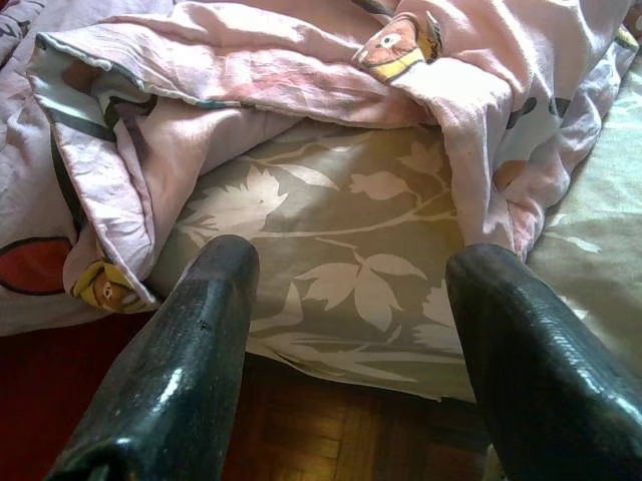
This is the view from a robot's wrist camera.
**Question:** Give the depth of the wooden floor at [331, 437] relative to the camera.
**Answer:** The camera is 25.4 inches from the wooden floor at [331, 437].

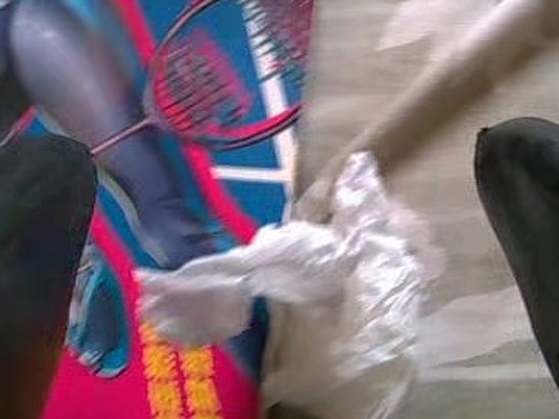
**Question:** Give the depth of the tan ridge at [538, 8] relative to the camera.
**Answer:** The camera is 6.8 inches from the tan ridge at [538, 8].

